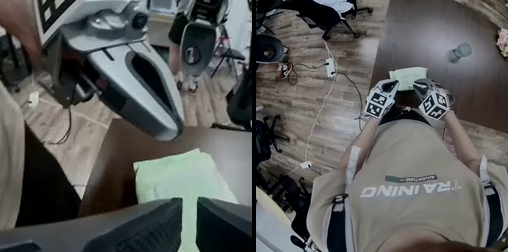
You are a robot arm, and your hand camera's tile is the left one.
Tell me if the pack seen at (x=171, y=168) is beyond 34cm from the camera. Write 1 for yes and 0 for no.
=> 0
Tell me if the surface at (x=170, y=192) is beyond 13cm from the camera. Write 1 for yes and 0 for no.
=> 1
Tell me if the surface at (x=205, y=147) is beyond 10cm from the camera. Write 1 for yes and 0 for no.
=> 1
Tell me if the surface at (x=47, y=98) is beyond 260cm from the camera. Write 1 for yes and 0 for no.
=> 0
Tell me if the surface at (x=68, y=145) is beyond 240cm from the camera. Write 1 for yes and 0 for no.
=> 0
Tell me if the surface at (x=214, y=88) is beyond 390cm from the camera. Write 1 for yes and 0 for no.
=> 0
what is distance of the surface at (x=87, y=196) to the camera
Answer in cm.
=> 23.6cm
